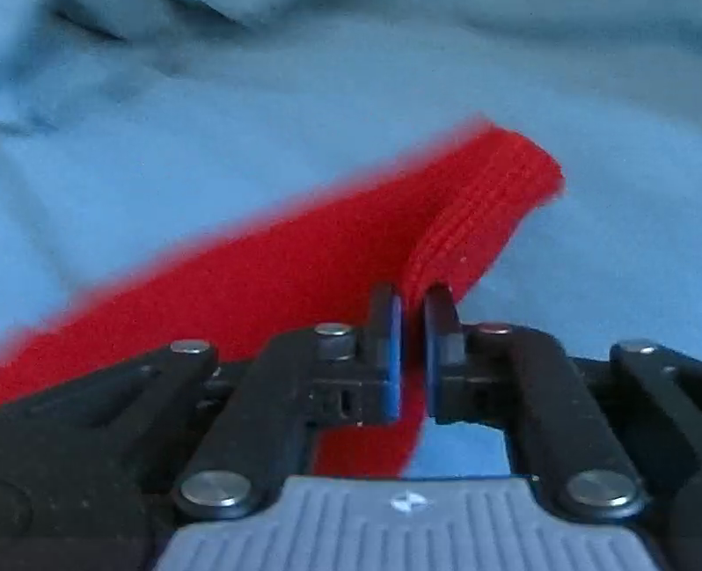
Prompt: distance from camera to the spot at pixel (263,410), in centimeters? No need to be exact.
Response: 8 cm

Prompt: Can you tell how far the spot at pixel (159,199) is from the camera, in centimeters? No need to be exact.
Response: 23 cm

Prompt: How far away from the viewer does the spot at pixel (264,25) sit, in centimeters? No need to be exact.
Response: 28 cm

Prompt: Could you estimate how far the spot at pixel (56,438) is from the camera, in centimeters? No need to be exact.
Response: 7 cm

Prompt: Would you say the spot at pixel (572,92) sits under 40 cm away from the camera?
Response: yes

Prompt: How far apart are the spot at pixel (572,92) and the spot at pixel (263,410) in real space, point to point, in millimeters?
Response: 184 mm

